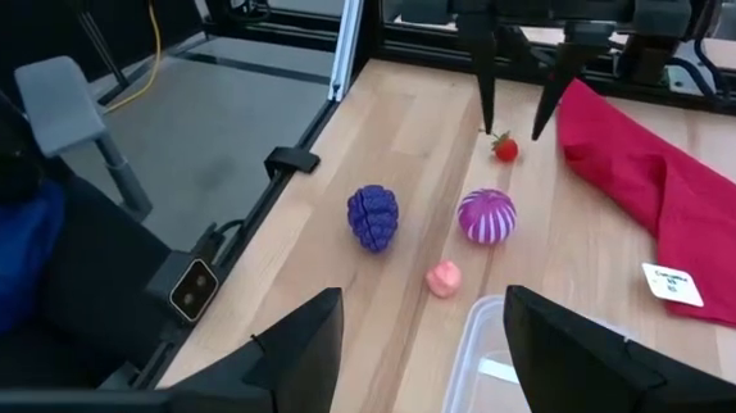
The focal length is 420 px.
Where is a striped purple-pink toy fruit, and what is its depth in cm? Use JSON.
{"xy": [487, 216], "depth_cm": 37.1}
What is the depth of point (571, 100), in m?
0.501
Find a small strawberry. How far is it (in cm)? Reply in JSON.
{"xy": [504, 146], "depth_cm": 45.9}
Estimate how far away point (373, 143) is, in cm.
49.2
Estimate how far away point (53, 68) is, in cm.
69.9
